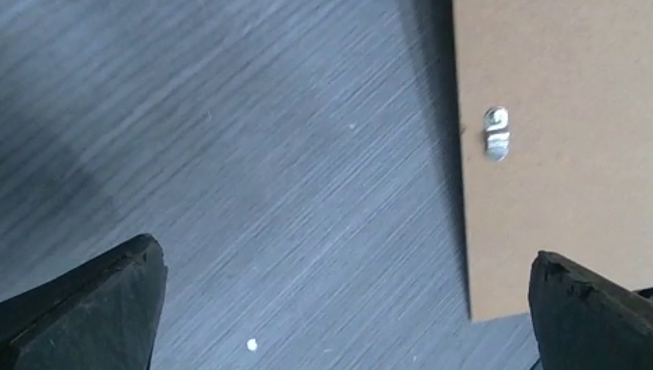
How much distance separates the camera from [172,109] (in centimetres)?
16.1

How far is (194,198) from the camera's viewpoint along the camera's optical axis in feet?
0.57

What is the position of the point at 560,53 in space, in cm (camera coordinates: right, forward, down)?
(8.1, 20.5, -4.6)

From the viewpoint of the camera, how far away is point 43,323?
95 mm

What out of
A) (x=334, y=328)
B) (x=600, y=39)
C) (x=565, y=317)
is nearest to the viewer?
(x=565, y=317)

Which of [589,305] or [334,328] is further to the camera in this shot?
[334,328]

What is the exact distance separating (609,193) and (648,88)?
0.05m

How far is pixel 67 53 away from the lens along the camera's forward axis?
141mm

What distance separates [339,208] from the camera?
21.3 centimetres

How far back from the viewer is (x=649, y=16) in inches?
7.79

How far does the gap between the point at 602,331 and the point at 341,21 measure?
12.0 cm

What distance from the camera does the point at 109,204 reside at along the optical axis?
0.523ft

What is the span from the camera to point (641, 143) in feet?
0.77

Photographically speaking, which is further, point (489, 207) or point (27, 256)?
point (489, 207)

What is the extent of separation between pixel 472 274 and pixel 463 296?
18mm

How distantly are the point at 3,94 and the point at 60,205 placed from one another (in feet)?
0.10

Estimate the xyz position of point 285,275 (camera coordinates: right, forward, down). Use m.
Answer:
(-0.014, 0.208, 0.031)

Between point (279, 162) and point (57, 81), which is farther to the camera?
point (279, 162)

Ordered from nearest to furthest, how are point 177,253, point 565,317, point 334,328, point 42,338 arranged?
point 42,338 < point 565,317 < point 177,253 < point 334,328

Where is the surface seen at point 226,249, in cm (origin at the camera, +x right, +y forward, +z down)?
(-3.0, 18.8, 2.0)

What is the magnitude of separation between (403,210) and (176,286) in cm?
9.5

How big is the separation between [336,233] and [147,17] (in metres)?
0.10

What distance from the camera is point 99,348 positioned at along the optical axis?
0.372 feet
